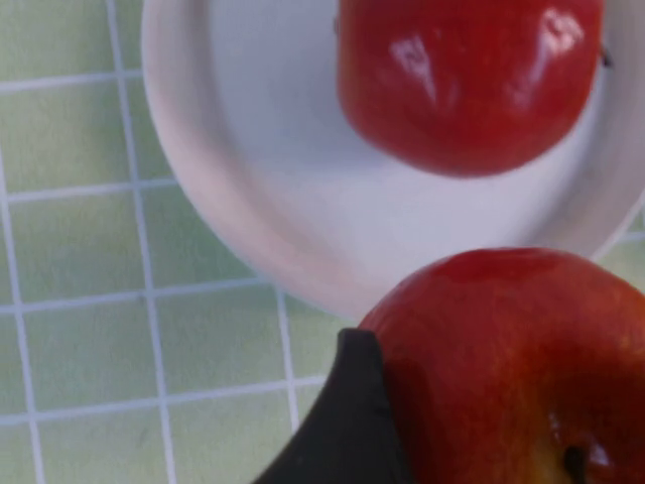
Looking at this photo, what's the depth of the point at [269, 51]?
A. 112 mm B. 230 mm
B. 230 mm
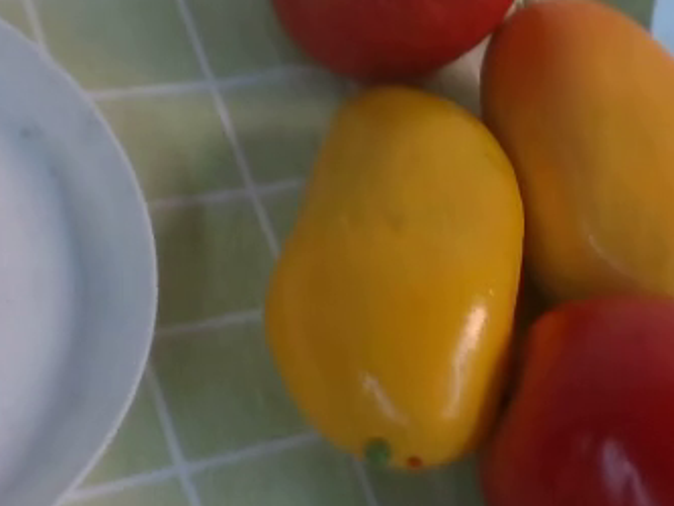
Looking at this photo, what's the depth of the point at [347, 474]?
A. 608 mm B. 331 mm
B. 331 mm
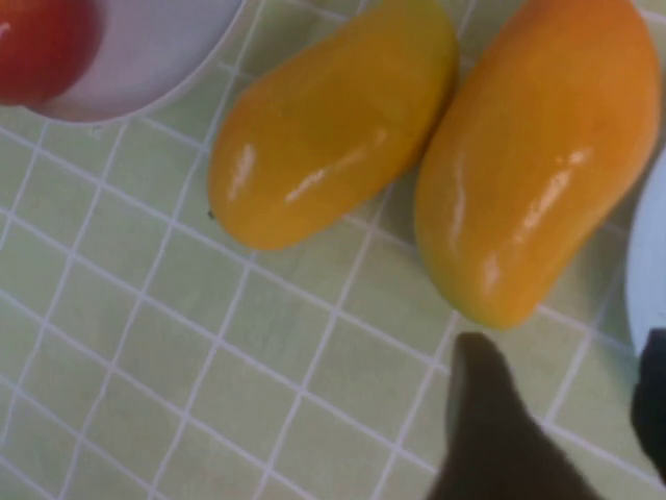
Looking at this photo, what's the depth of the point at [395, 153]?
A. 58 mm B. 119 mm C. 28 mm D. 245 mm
D. 245 mm
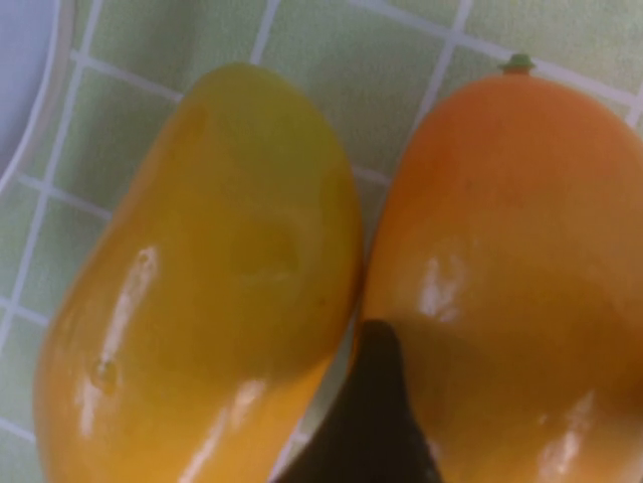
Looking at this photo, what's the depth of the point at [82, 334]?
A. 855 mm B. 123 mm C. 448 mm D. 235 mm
B. 123 mm
